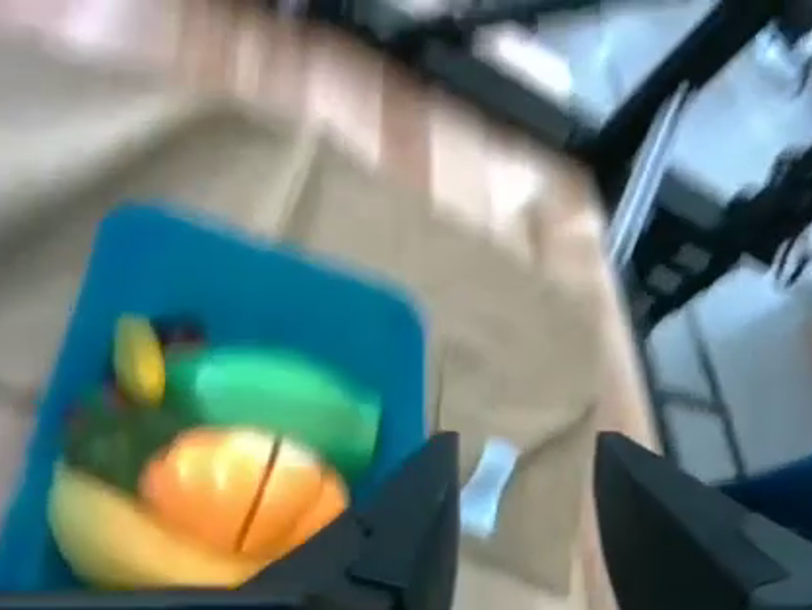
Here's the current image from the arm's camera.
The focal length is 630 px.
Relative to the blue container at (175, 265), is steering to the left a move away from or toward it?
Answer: toward
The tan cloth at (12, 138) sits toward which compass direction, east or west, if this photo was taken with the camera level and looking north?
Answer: west
